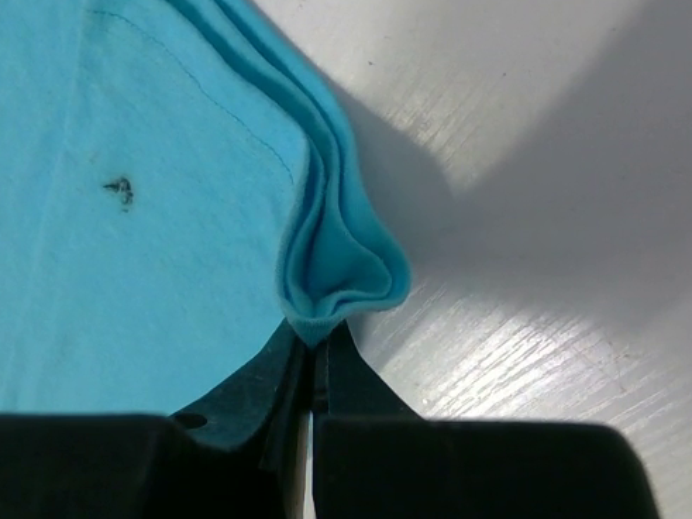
Input: How far apart, point to point, are the spot at pixel (241,354) and the spot at pixel (582,370)? Answer in metres.
Output: 0.10 m
Input: Is the camera more than 0.38 m away from the spot at pixel (131,133)?
Output: no
Input: If you measured straight from the spot at pixel (427,55) to the spot at pixel (633,241) with a ruler, what would you get? Answer in metres.
Output: 0.07 m
Input: The spot at pixel (51,123) from the spot at pixel (681,274), distance? Answer in metres.
Output: 0.19 m
Input: Is the spot at pixel (582,370) nearer the camera than the spot at pixel (51,123) is?
Output: yes
